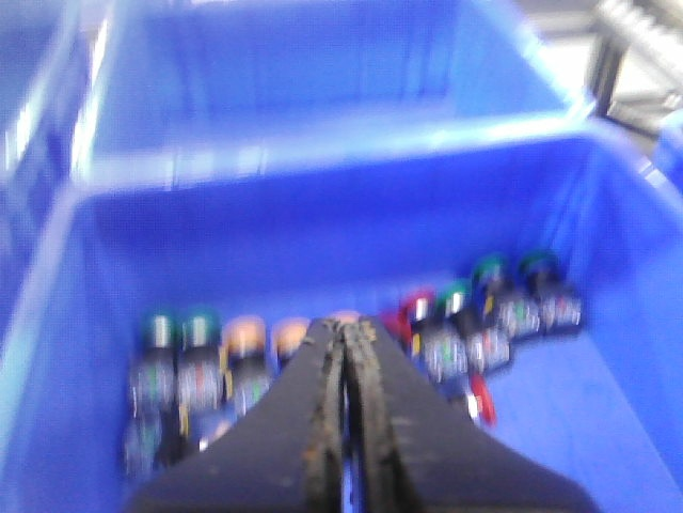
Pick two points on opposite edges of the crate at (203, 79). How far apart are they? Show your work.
True span ≈ 43.8 cm
Edges: (94, 91), (583, 91)
Span in the image = 583 - 94 = 489 px
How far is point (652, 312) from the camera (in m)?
0.39
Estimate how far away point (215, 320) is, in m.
0.45
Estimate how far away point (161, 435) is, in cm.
38.4
